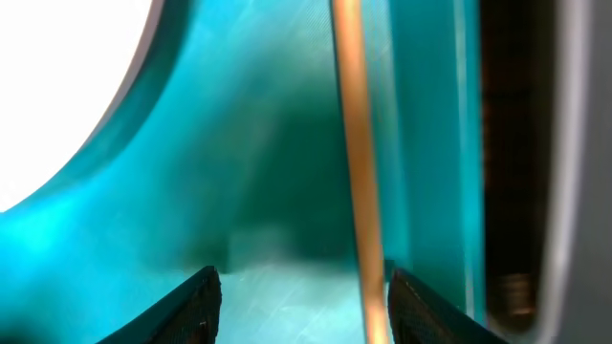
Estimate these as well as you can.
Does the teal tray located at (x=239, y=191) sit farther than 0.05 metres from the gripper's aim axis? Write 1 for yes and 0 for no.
0
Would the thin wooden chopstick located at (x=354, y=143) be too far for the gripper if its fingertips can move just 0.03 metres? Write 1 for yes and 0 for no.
1
